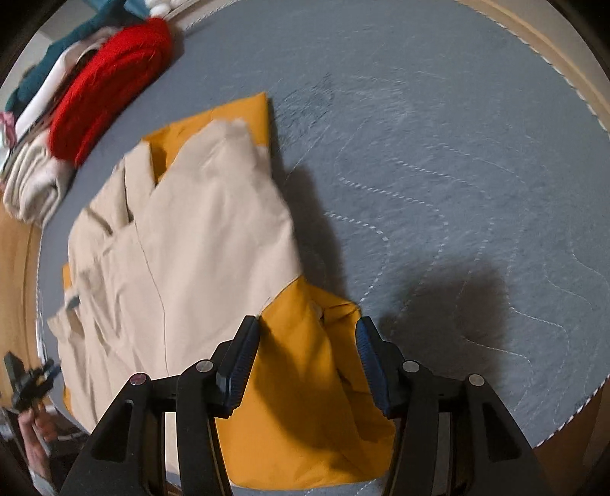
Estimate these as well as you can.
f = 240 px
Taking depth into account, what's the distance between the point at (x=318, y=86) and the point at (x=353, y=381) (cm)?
29.4 centimeters.

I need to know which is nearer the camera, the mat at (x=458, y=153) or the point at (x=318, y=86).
The mat at (x=458, y=153).

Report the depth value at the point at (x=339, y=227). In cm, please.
18.2 centimeters.

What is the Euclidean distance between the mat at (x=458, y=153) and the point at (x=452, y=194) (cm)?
4.4 centimeters.

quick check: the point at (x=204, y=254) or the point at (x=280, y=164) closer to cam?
The point at (x=204, y=254).

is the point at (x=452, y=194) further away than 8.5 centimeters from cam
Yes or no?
Yes.

